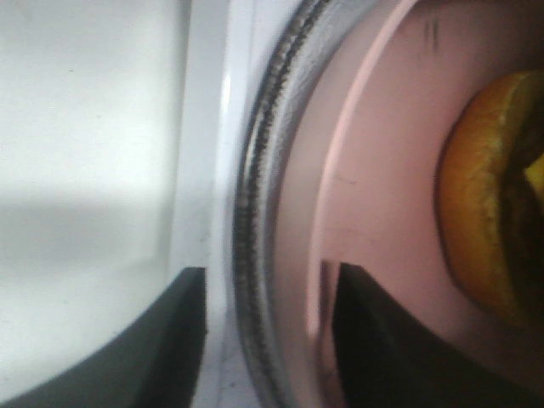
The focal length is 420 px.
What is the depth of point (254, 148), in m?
0.121
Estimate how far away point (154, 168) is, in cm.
16.1
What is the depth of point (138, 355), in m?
0.074
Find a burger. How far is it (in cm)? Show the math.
Pixel: (485, 212)
Opposite edges: (489, 84), (489, 312)
Apparent size = 312 - 84 = 228 px
Physical size ~ 8.8 cm
Distance from the camera = focal length * physical size / apparent size = 420 * 8.8 / 228 = 16.2 cm
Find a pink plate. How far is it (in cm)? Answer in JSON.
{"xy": [382, 171], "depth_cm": 15.1}
